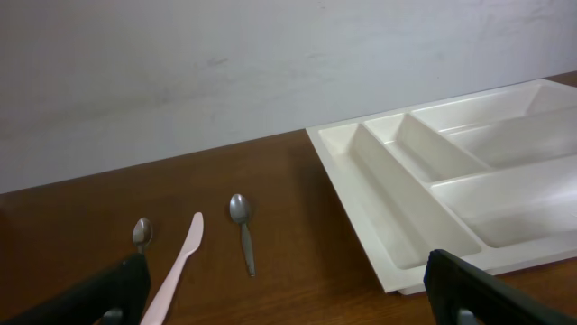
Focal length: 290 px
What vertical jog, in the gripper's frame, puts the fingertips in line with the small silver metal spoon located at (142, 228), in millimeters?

185 mm down

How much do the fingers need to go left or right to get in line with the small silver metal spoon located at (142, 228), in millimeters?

201 mm left

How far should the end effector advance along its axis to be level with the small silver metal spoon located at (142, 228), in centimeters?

24.9 cm

